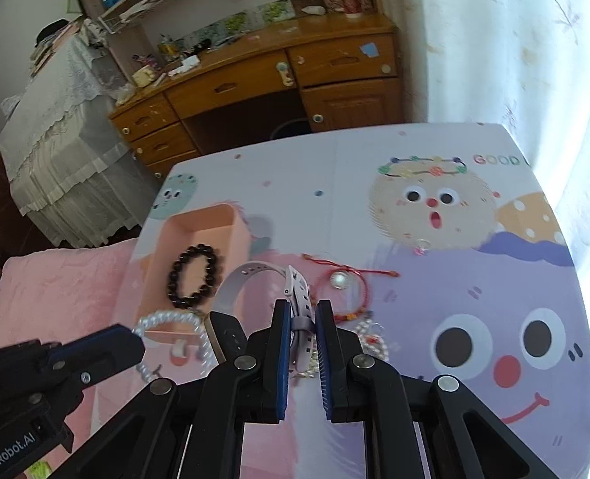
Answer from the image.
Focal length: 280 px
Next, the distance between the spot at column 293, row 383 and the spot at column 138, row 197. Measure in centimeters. 141.8 cm
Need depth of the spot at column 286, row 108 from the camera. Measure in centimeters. 107.0 cm
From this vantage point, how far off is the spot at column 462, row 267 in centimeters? 26.3 cm
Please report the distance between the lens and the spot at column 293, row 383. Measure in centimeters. 25.0 cm
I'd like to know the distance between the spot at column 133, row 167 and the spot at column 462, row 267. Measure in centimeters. 148.0 cm
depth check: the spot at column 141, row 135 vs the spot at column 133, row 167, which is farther the spot at column 133, row 167
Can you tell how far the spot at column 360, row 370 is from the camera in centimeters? 7.4 cm
